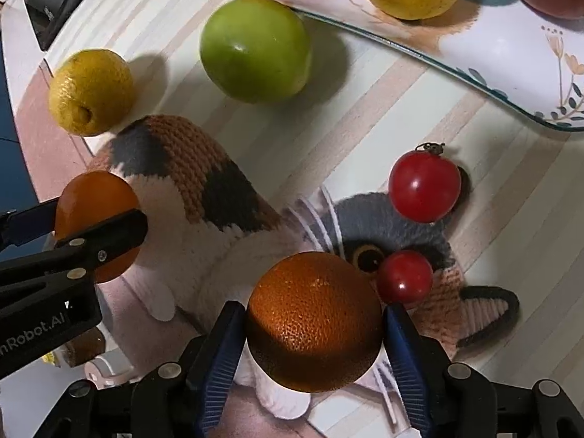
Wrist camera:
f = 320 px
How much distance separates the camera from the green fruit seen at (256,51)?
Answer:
11.8 cm
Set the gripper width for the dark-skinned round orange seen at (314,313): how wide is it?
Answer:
4.6 cm
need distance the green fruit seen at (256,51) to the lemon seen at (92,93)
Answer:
11.0 cm
